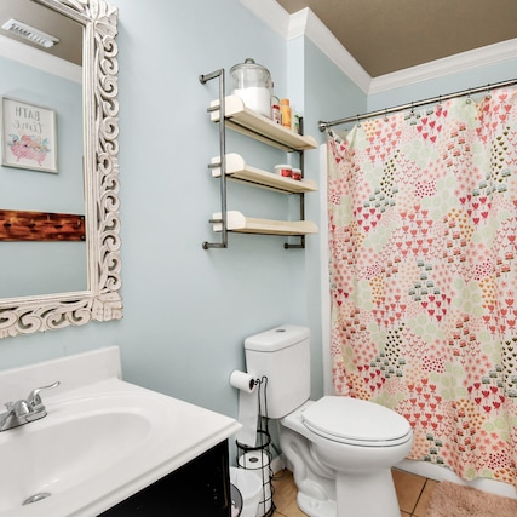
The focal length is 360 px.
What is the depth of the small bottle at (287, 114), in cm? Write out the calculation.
Endpoints: (285, 98), (288, 128)
Real size ≈ 14.5 cm
Size in the image = √((288 − 285)² + (128 − 98)²) = 30 px
Distance = focal length × real size / size in the image = 360 × 14.5 / 30 = 174.0 cm
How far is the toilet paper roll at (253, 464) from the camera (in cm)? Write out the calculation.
Endpoints: (238, 467), (271, 467)
Real size ≈ 14.6 cm
Size in the image = 271 − 238 = 33 px
Distance = focal length × real size / size in the image = 360 × 14.6 / 33 = 159.3 cm
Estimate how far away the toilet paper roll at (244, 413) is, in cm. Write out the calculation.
Endpoints: (241, 371), (250, 447)
Real size ≈ 34.6 cm
Size in the image = √((250 − 241)² + (447 − 371)²) = 77 px
Distance = focal length × real size / size in the image = 360 × 34.6 / 77 = 161.8 cm
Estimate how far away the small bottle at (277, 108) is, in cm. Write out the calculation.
Endpoints: (275, 95), (277, 123)
Real size ≈ 12.8 cm
Size in the image = √((277 − 275)² + (123 − 95)²) = 28 px
Distance = focal length × real size / size in the image = 360 × 12.8 / 28 = 164.6 cm
